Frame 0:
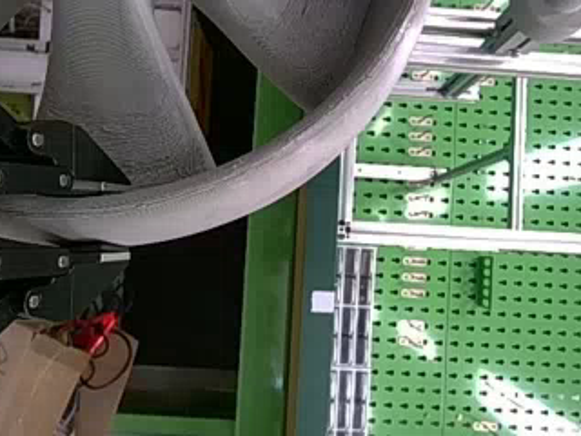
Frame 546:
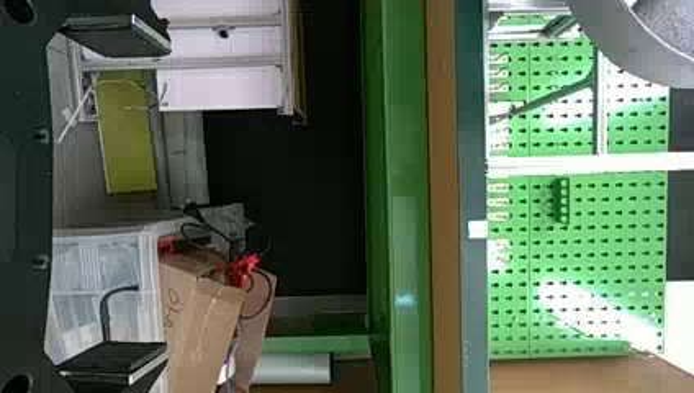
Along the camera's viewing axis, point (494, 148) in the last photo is 1.24 m out.
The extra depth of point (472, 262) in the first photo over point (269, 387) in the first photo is 0.77 m.
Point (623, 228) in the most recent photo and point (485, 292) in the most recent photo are 1.21 m apart.
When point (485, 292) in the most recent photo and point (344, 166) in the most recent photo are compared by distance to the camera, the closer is point (485, 292) in the most recent photo.
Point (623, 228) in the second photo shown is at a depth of 1.26 m.
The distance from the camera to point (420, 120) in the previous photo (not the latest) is 1.27 m.
